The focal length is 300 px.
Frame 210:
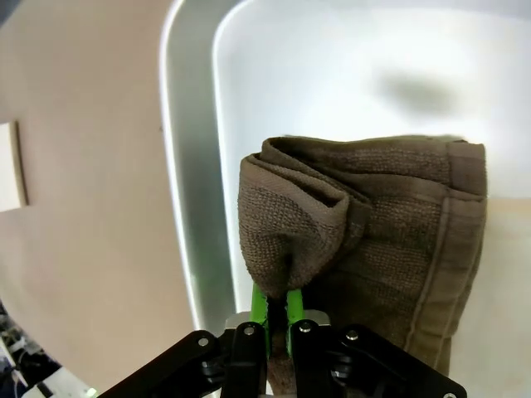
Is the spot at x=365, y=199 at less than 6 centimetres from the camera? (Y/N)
N

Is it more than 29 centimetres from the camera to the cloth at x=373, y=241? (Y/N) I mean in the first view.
N

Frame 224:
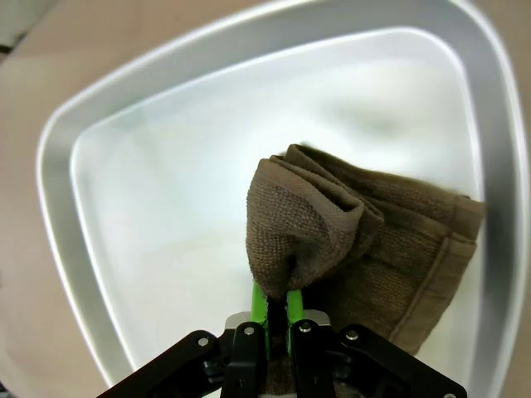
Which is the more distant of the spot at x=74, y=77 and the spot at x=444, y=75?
spot at x=74, y=77

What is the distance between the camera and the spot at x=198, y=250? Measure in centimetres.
18.0

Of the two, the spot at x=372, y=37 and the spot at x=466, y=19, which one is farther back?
spot at x=372, y=37

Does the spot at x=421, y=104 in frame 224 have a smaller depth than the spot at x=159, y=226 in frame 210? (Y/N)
Y

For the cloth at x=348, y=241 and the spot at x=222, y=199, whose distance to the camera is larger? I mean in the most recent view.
spot at x=222, y=199

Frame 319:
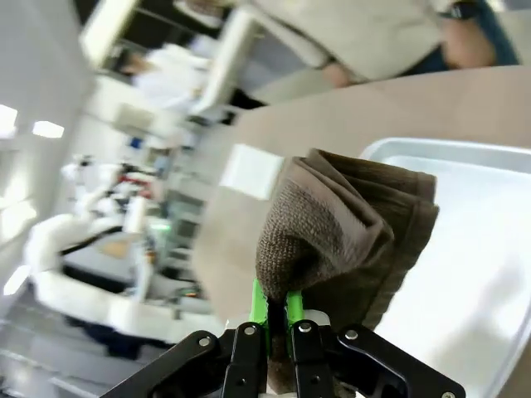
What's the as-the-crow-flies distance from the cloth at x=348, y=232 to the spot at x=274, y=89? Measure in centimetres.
324.0

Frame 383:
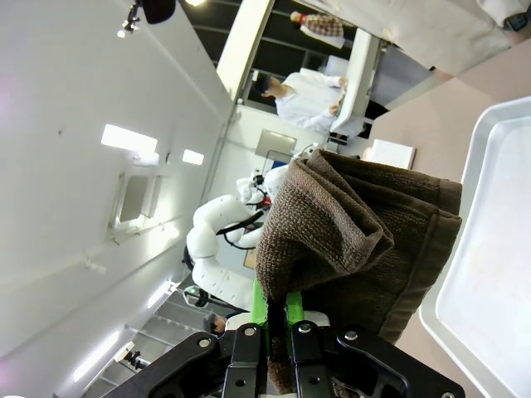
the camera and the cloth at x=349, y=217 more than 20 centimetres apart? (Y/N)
N

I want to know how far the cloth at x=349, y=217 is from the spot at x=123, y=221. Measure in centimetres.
321.3

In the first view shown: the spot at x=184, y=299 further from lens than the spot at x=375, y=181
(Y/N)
Y

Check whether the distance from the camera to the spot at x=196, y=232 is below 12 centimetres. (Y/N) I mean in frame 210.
N

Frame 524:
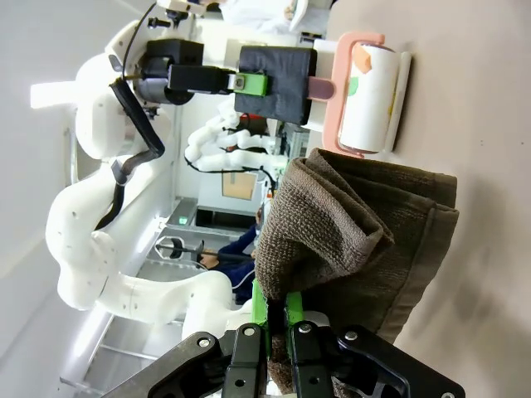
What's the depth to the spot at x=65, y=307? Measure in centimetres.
229.1

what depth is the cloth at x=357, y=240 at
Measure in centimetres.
10.6

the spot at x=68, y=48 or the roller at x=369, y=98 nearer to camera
roller at x=369, y=98

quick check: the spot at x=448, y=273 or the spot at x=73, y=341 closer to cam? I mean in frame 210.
spot at x=448, y=273

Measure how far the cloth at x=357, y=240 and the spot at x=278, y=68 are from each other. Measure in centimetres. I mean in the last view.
26.3

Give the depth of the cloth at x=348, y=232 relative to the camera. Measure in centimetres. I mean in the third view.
11.1

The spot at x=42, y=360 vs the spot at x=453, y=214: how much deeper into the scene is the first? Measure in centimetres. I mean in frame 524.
170.0

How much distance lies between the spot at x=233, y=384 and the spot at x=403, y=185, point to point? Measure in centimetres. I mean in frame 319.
11.1

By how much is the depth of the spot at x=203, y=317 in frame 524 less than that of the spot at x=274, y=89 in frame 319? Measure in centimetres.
243.5

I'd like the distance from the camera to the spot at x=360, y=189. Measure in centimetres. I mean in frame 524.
13.6

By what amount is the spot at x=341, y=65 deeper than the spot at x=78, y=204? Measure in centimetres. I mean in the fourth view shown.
183.6

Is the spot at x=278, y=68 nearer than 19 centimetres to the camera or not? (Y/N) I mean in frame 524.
N

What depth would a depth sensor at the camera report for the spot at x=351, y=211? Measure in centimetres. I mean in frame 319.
11.5

